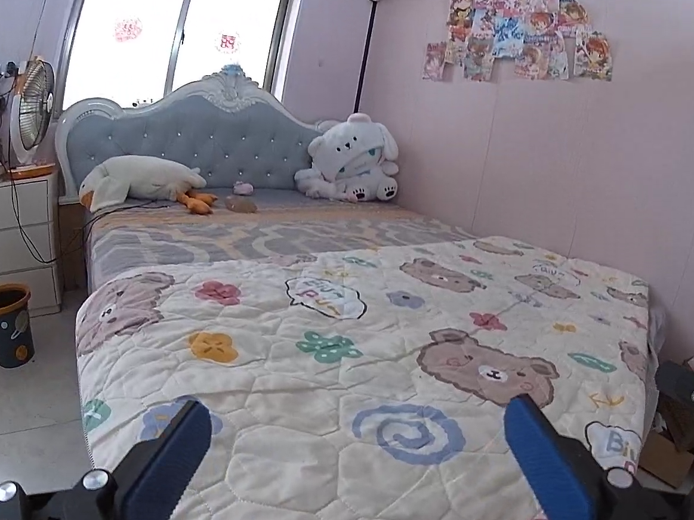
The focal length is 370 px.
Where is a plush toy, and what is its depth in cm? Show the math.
Location: (355, 153)
Opposite edges: (311, 157), (396, 157)
Span in pixels = 396 - 311 = 85 px
Actual span ≈ 55.0 cm
Depth = focal length × actual span / span in pixels = 370 × 55.0 / 85 = 239.4 cm
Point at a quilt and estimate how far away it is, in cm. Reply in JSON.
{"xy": [358, 519], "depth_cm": 25.1}
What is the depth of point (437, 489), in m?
0.30
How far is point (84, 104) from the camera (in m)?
1.33
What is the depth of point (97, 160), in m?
1.47
